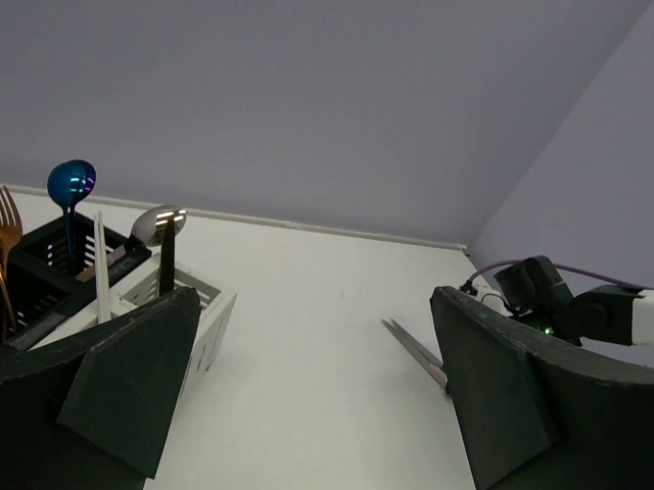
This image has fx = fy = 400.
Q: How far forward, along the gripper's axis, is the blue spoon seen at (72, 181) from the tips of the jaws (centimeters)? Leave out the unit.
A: 25.7
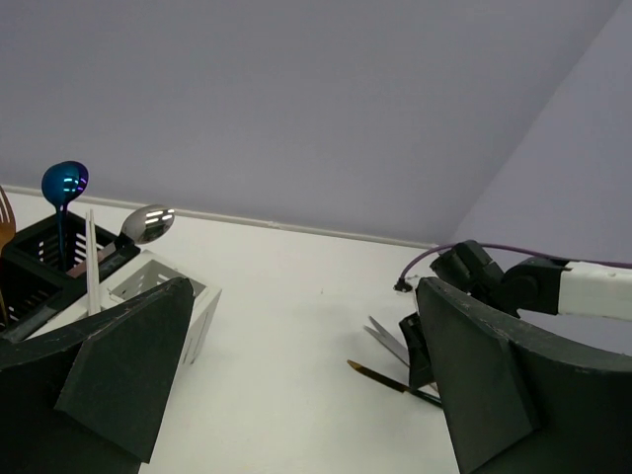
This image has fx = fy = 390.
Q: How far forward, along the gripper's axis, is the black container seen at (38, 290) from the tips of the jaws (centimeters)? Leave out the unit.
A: 12.7
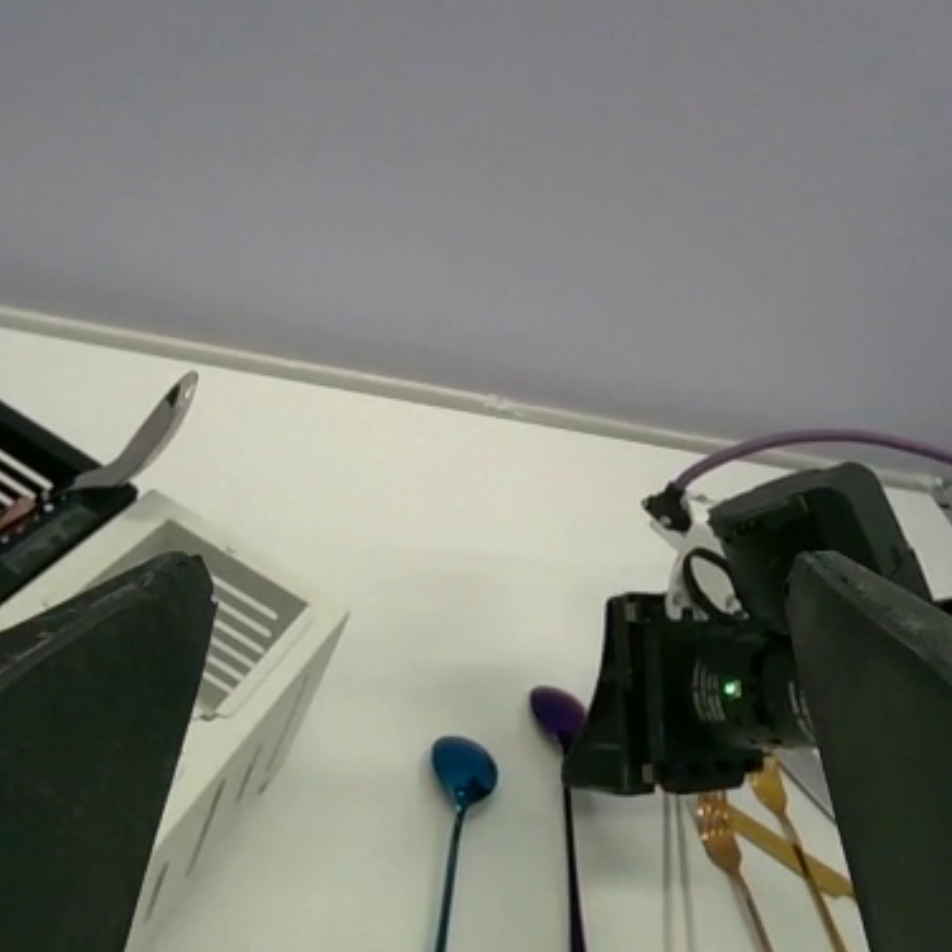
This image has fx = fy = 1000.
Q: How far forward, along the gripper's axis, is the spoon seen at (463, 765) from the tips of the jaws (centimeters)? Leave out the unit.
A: 13.6
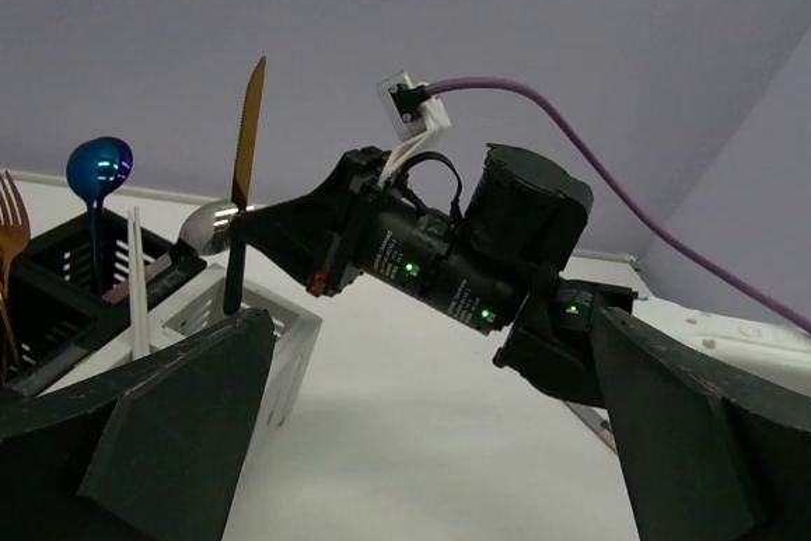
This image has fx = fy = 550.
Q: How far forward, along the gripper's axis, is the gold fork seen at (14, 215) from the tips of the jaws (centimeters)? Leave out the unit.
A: 18.4
